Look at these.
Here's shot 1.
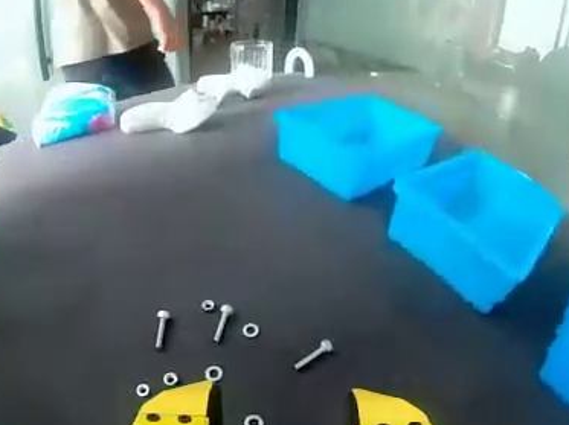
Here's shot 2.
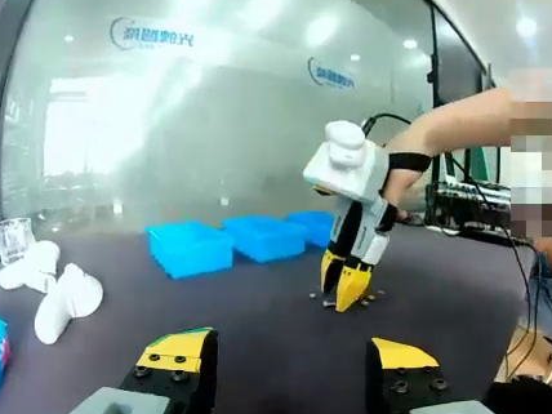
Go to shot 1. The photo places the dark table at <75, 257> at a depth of 22.3 centimetres.
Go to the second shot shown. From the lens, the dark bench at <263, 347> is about 23.3 centimetres away.
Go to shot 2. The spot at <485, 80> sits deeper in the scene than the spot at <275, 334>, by 76.6 centimetres.
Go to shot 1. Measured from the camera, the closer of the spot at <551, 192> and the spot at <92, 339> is the spot at <92, 339>.
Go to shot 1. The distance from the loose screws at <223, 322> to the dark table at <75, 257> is 14.3 centimetres.
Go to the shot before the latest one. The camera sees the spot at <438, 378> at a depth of 15.9 centimetres.
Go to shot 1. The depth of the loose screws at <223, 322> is 18.6 centimetres.
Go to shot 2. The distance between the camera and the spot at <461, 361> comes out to 18.0 centimetres.
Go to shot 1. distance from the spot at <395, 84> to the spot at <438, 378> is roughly 54.6 centimetres
